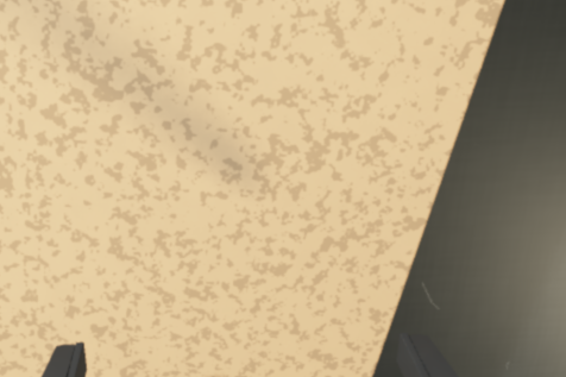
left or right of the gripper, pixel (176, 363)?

left

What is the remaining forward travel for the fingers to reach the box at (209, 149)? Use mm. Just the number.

35

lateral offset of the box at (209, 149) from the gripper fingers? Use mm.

left by 8

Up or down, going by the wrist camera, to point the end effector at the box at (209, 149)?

up

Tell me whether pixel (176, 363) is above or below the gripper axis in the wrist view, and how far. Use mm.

down by 35

